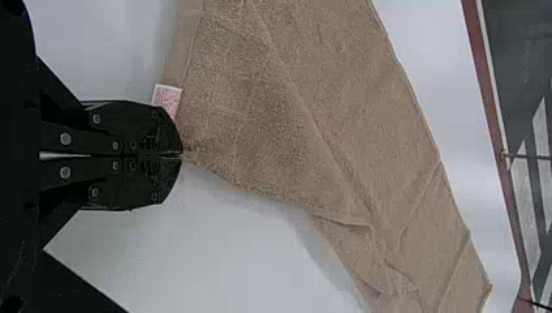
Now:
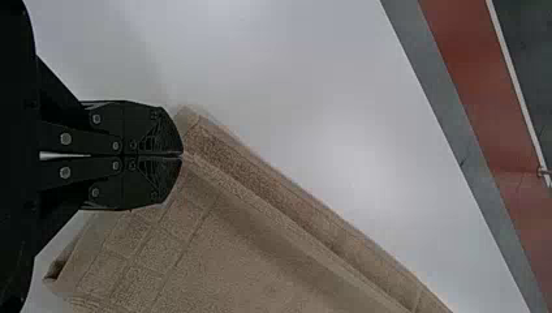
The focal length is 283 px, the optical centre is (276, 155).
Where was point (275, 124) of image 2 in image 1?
out of view
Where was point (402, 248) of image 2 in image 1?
[421, 97]
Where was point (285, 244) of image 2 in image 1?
[332, 28]
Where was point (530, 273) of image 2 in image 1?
hidden
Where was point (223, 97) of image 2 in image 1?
out of view
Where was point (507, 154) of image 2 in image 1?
hidden
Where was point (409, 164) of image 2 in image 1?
[433, 19]
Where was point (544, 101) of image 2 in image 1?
[512, 90]
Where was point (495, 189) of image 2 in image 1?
hidden
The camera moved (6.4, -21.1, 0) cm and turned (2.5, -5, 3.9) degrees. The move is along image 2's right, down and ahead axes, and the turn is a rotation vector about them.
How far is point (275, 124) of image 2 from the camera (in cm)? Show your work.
Same point in image 1: out of view, so can't triangulate
Depth by eye ≈ 28.5 cm
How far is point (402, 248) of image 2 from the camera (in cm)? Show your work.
Same point in image 1: (421, 97)
Lens distortion: small
Corrected for the turn = (421, 97) rotated by (-2.5, 5, -3.9) degrees = (448, 96)
Shift in y = 96 - 248 = -152 px
Pixels from centre = 96 - 155 = -59 px
Depth = (focal length × move down - pixels from centre × move ahead) / shift = (283 × (-21.1) - (-59) × 0) / (-152) = (-5971.3 - 0) / (-152) = -5971.3 / (-152) = 39.3 cm
